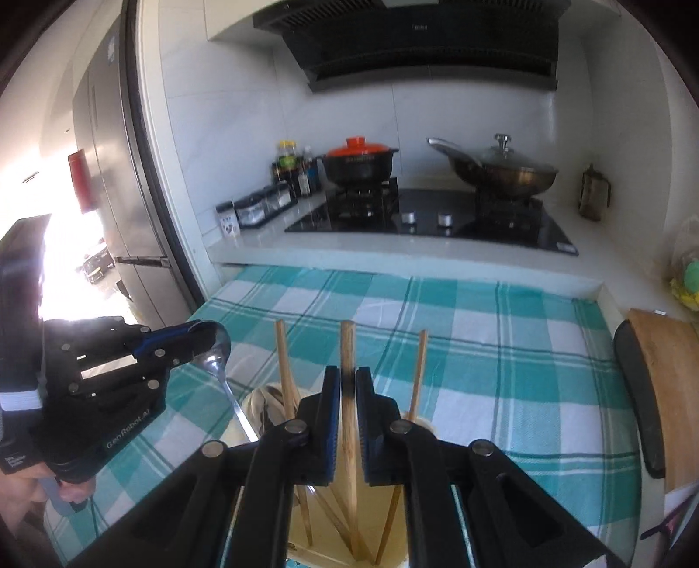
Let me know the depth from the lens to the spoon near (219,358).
178 mm

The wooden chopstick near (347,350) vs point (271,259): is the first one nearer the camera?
yes

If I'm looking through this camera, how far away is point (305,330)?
464 mm

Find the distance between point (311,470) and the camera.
69 mm

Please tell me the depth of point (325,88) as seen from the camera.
756 mm

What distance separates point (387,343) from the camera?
409 mm

